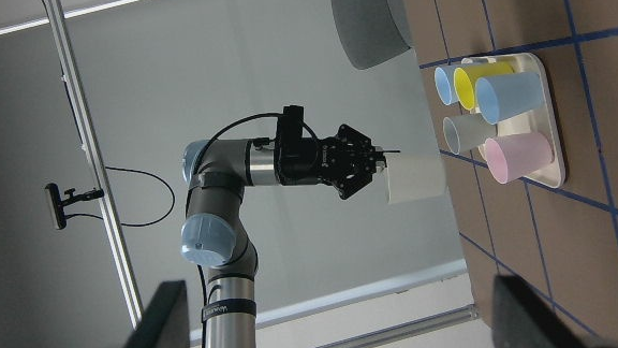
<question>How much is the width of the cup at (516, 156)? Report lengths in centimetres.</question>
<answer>About 6.3 cm.</answer>
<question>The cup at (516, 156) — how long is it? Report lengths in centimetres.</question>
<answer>About 9.8 cm.</answer>
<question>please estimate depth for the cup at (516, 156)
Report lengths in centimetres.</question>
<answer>About 77.4 cm.</answer>
